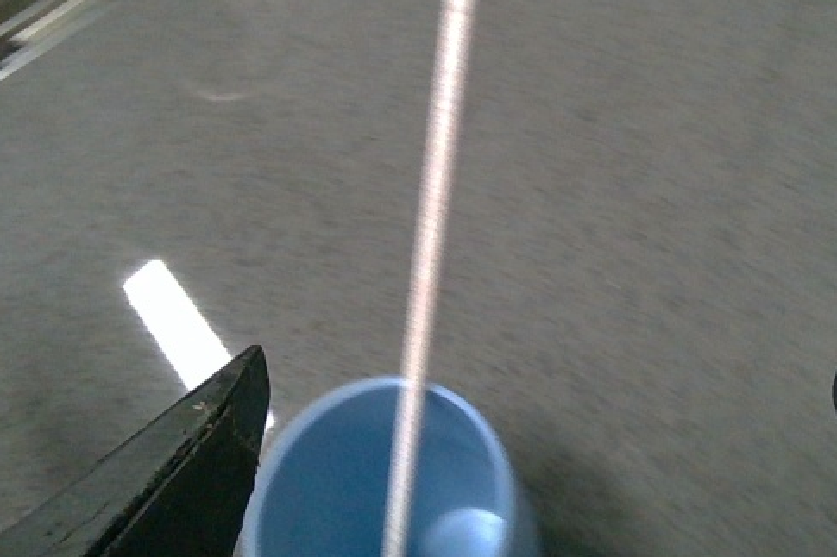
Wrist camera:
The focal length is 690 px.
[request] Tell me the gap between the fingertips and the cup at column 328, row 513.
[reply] 16.1 centimetres
